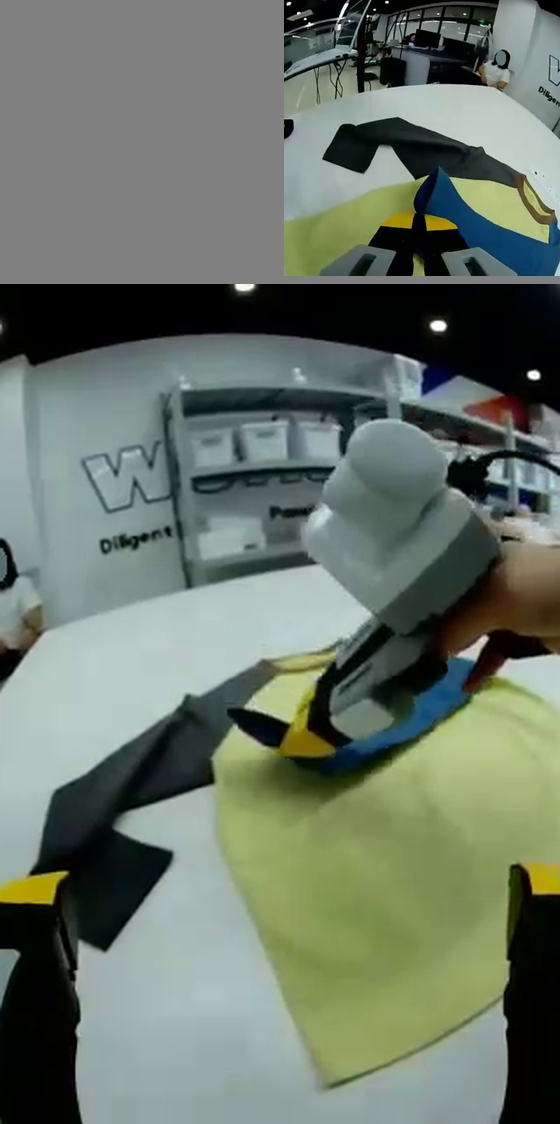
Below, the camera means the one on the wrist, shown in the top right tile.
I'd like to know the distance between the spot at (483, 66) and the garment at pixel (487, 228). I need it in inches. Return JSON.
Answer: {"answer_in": 84.1}
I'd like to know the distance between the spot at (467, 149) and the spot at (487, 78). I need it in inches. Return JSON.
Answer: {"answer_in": 71.8}
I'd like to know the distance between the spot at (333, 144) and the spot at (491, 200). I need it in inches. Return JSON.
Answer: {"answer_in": 11.1}
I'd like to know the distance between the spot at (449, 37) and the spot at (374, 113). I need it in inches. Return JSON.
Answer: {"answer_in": 154.0}
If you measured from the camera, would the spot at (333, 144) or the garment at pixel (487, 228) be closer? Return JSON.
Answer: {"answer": "garment at pixel (487, 228)"}
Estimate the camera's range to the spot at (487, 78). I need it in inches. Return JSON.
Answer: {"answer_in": 64.2}
